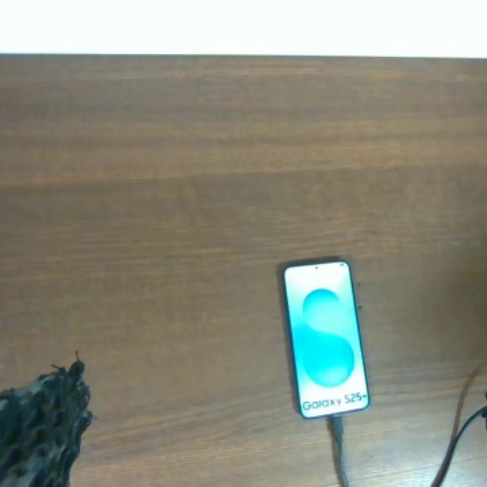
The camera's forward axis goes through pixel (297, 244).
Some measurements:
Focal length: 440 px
Q1. so where's the phone relative to the camera? x, y, z please, in meters, axes x right, y down, z forward.
A1. [0.023, 0.041, 0.478]

